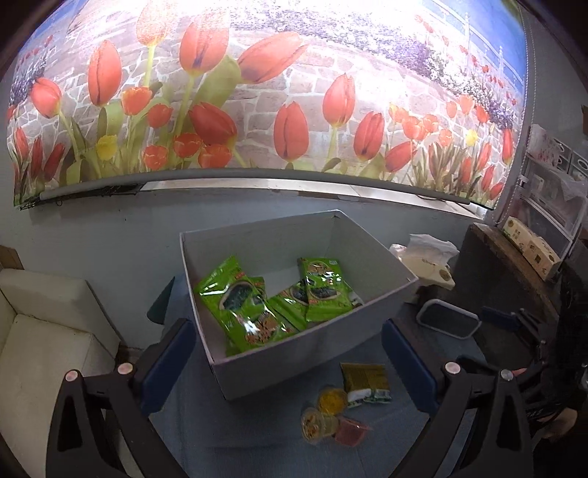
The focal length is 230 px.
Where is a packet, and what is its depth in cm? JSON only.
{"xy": [229, 294], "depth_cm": 29.5}
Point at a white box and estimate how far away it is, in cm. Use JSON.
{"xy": [268, 249], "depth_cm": 39.1}
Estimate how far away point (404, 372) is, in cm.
7.9
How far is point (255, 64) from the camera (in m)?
0.26
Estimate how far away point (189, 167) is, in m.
0.33
